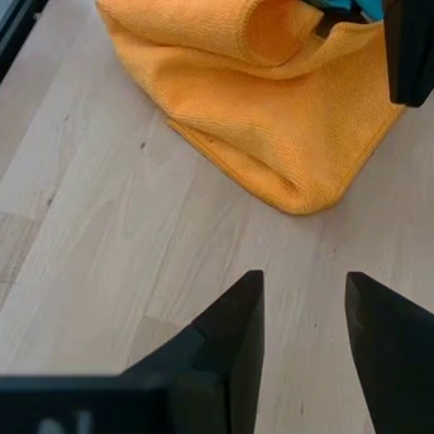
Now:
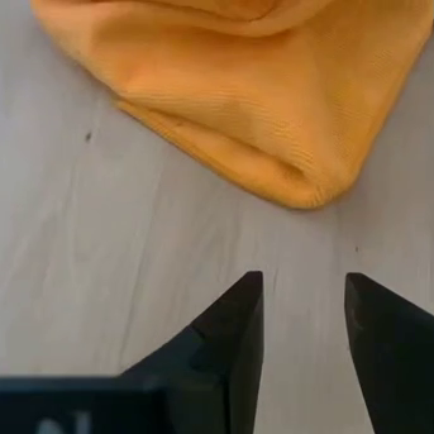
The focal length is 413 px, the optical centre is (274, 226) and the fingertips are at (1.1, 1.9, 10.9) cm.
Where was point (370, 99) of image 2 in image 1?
[362, 134]
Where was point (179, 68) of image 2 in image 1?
[214, 99]
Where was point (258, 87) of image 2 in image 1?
[272, 118]
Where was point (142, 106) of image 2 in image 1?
[185, 125]
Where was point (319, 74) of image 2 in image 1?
[323, 111]
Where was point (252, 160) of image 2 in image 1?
[261, 173]
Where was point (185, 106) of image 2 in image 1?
[215, 128]
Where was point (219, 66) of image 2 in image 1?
[245, 100]
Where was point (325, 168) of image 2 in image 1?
[316, 184]
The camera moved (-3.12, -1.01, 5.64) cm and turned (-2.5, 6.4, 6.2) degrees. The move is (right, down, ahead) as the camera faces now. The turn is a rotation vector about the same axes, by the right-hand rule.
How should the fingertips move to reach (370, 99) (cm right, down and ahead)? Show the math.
In image 1: (362, 134)
Lens distortion: small
With the camera's turn undone = (362, 134) rotated by (2.5, -6.4, -6.2) degrees = (304, 110)
Disparity in x = 304 - 370 = -66 px
Pixels from centre = 304 - 274 = 30 px
Depth = (focal length · move right - pixels from centre · move ahead) / disparity = (413 · (-3.12) - 30 · 5.64) / (-66) = (-1288.56 - 169.2) / (-66) = -1457.76 / (-66) = 22.1 cm
Right of the camera = (x - centre x) · depth / focal length = (370 - 274) · 22.1 / 413 = 5.1 cm
Down from the camera = (y - centre y) · depth / focal length = (99 - 226) · 22.1 / 413 = -6.8 cm
Offset = (right, down, depth) - fingertips = (5.1, -6.8, 22.1) - (1.1, 1.9, 10.9) = (4.0, -8.7, 11.2) cm
Between the fingers? no
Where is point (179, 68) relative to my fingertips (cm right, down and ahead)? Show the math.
In image 1: (214, 99)
Lens distortion: small
With the camera's turn undone = (214, 99) rotated by (2.5, -6.4, -6.2) degrees = (150, 86)
Disparity in x = 150 - 179 = -29 px
Pixels from centre = 150 - 274 = -124 px
Depth = (focal length · move right - pixels from centre · move ahead) / disparity = (413 · (-3.12) - (-124) · 5.64) / (-29) = (-1288.56 - (-699.36)) / (-29) = -589.2 / (-29) = 20.3 cm
Right of the camera = (x - centre x) · depth / focal length = (179 - 274) · 20.3 / 413 = -4.7 cm
Down from the camera = (y - centre y) · depth / focal length = (68 - 226) · 20.3 / 413 = -7.8 cm
Offset = (right, down, depth) - fingertips = (-4.7, -7.8, 20.3) - (1.1, 1.9, 10.9) = (-5.8, -9.7, 9.4) cm
Between the fingers? no
